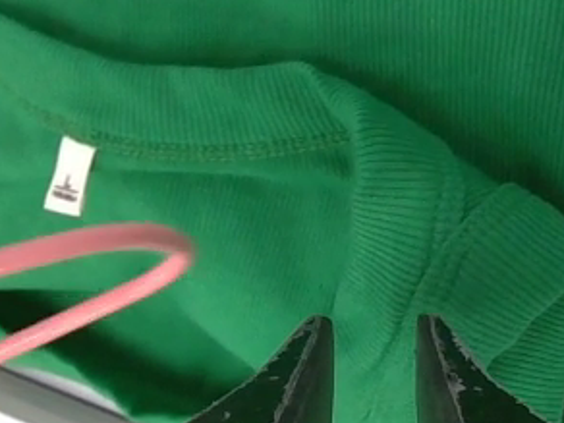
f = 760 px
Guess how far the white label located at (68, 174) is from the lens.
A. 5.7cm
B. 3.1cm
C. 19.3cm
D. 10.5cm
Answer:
C
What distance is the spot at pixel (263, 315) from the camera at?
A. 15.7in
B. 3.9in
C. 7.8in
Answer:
C
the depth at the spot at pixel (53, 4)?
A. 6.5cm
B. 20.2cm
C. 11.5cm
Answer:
B
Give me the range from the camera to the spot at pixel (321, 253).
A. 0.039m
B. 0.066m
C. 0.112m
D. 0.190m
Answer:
D
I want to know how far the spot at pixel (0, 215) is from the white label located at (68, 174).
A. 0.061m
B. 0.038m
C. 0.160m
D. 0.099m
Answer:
A
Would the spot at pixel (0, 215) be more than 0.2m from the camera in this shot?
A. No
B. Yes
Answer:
B
